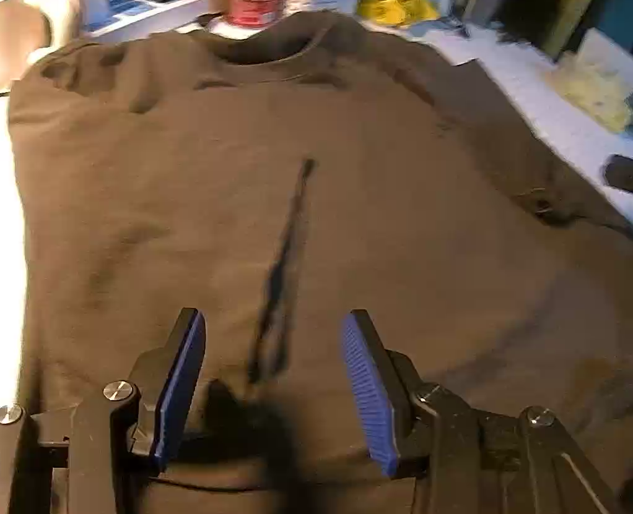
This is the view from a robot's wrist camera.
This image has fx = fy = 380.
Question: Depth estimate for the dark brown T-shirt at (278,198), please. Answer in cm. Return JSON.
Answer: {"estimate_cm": 20.6}

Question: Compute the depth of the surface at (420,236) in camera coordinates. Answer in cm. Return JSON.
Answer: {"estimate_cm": 21.7}

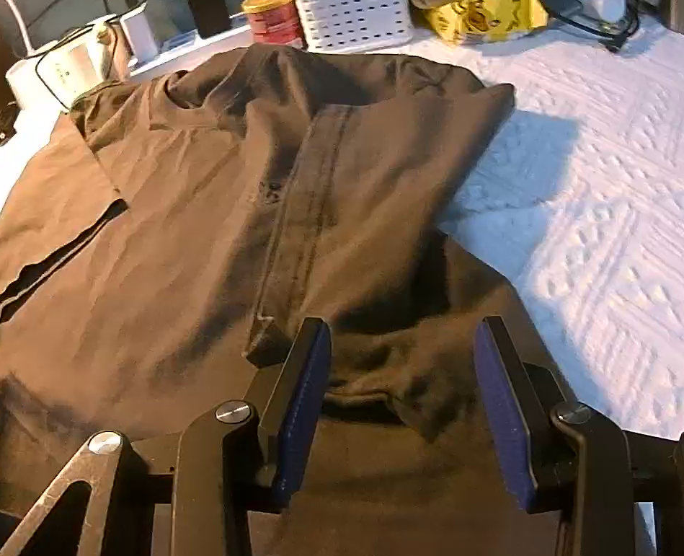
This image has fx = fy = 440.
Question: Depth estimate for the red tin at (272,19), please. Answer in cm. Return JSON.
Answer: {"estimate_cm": 34.8}

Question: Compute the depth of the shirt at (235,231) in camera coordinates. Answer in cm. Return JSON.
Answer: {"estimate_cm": 23.3}

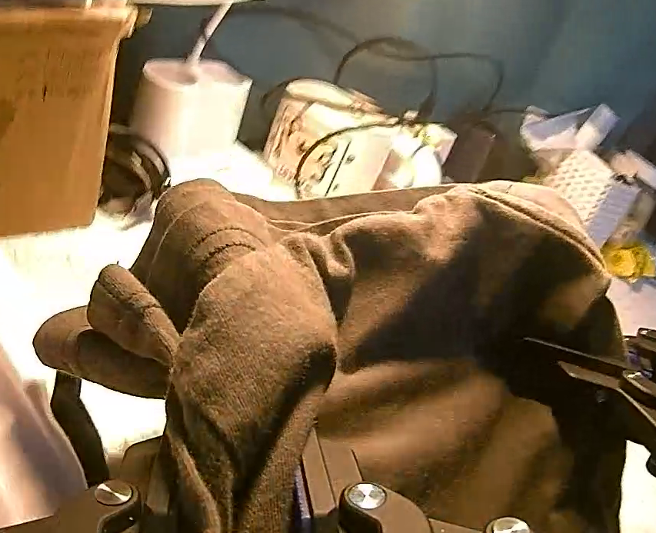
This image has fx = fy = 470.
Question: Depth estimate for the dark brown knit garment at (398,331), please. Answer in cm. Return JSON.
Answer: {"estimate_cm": 14.1}

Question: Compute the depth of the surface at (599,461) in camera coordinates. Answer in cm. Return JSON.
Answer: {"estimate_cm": 14.6}

